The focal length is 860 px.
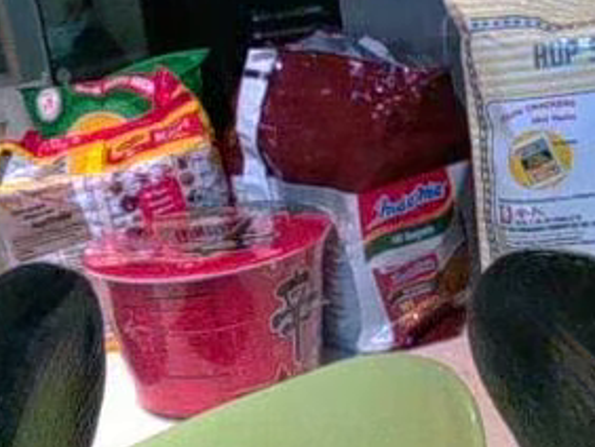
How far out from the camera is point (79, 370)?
88 millimetres

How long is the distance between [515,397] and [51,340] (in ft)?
0.162

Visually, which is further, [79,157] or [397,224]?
[79,157]

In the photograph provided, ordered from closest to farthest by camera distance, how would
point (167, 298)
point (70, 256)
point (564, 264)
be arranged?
point (564, 264), point (167, 298), point (70, 256)

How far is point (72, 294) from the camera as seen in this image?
0.088 m

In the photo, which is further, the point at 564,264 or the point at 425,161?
the point at 425,161

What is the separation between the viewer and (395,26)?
1.692 feet

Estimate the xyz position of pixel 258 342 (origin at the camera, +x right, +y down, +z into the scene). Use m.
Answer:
(-0.019, 0.058, 0.408)

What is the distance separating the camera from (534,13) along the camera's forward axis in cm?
35.1

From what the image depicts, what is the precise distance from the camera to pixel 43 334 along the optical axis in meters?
0.077

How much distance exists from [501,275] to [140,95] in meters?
0.500

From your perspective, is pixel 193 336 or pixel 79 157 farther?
pixel 79 157

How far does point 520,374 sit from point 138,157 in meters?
0.434

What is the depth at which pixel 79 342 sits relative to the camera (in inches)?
3.47

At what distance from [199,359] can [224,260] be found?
50mm

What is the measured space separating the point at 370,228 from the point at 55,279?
36.4cm

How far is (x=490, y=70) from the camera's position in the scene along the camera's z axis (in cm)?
35.6

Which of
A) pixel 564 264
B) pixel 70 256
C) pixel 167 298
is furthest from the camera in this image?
pixel 70 256

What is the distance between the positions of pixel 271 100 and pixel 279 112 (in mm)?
10

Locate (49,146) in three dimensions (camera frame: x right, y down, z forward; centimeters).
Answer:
(-16.0, -4.9, 53.6)

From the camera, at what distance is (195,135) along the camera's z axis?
506 mm

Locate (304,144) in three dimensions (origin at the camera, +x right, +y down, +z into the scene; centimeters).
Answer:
(0.3, -4.3, 46.5)

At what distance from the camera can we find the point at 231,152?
516 mm
